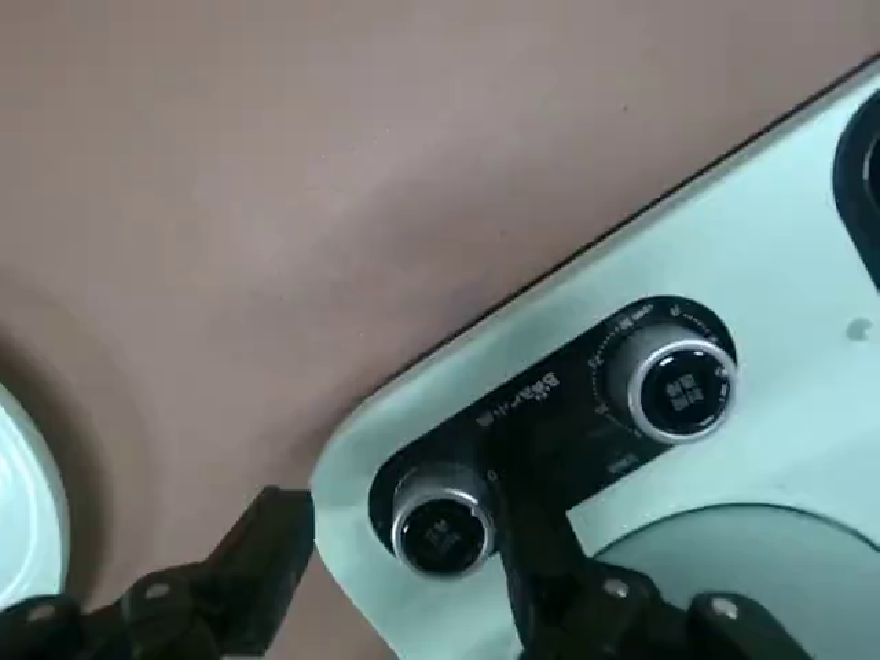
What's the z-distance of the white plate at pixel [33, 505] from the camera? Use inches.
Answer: roughly 9.1 in
